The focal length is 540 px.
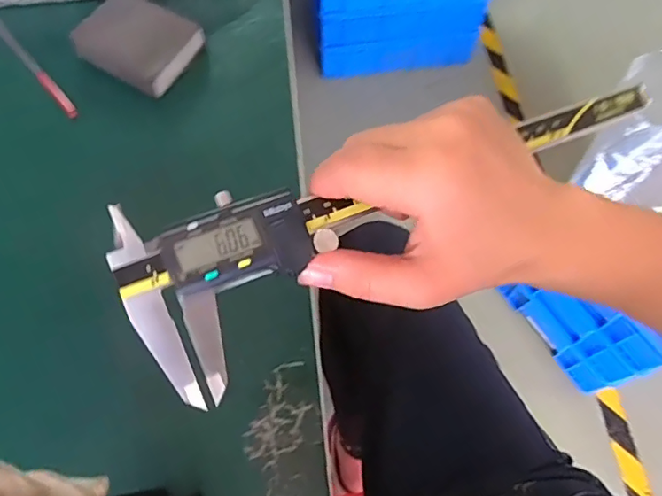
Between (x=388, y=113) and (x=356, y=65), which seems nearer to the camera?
(x=356, y=65)

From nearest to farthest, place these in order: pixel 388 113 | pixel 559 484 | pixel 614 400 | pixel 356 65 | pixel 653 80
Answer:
pixel 559 484, pixel 653 80, pixel 614 400, pixel 356 65, pixel 388 113

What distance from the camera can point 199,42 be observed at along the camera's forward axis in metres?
0.451

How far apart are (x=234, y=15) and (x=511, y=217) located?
0.360 meters

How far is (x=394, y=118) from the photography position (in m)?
1.443

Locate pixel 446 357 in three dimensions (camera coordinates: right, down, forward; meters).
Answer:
(0.114, 0.109, 0.540)

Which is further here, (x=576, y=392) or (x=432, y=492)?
(x=576, y=392)

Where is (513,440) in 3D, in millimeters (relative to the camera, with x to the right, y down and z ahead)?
(171, 181, 516)

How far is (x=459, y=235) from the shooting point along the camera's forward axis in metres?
0.219

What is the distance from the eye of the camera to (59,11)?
49.1cm

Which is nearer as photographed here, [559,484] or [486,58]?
[559,484]

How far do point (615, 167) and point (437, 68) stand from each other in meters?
0.656

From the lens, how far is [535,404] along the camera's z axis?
1.034 m

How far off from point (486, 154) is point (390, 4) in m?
1.066

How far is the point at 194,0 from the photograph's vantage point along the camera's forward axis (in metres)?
0.499

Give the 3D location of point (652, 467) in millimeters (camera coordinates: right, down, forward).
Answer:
(543, 371, 944)

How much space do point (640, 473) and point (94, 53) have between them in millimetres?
1075

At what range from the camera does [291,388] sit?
0.354 m

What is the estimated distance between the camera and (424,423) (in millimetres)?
510

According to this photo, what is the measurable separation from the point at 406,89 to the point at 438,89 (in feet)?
0.266

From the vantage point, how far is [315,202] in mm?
233

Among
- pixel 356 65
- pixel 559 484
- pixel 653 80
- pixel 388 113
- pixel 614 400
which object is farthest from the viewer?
pixel 388 113

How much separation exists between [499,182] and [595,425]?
96.7 cm
